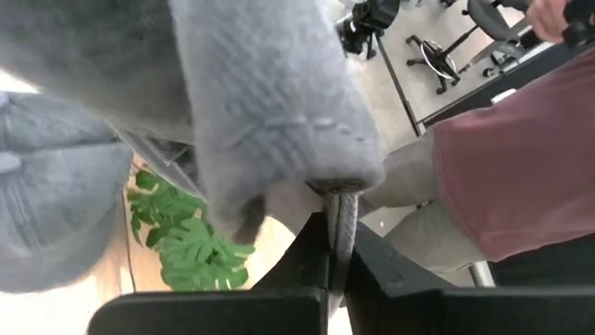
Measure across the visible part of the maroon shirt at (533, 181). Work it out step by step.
True size: about 39.5 cm
Edges: (509, 96), (551, 242)
Size in the image = sqrt((551 - 509)^2 + (242 - 96)^2) = 152 px
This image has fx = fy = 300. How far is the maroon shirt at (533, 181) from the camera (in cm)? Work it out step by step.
Depth = focal length * true size / size in the image = 300 * 39.5 / 152 = 78.0 cm
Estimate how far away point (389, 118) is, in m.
2.38
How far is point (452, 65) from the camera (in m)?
3.09
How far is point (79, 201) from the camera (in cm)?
24.7
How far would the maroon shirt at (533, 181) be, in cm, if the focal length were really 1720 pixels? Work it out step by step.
Depth = focal length * true size / size in the image = 1720 * 39.5 / 152 = 447.0 cm
